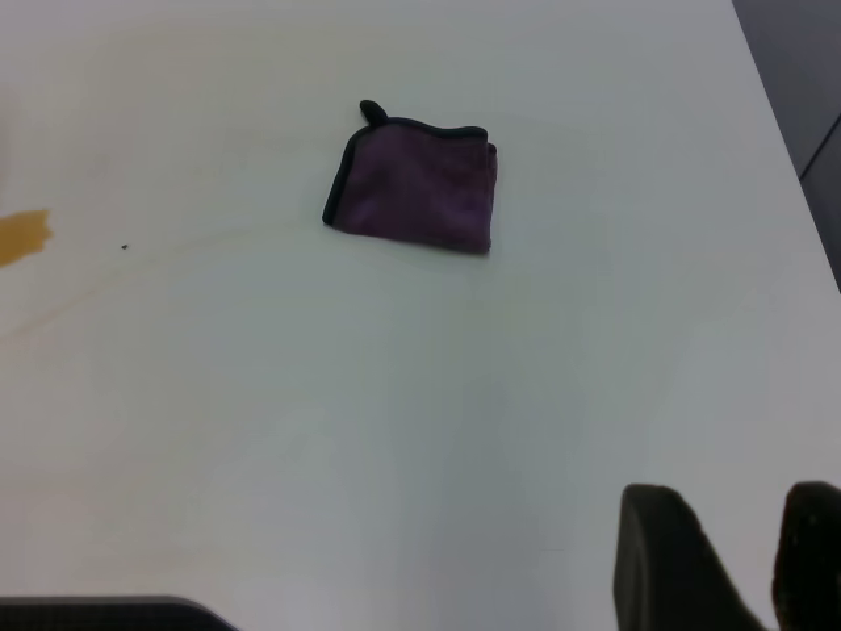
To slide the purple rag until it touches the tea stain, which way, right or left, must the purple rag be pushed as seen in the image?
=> Left
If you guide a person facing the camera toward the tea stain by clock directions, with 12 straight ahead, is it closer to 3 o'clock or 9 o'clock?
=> 3 o'clock
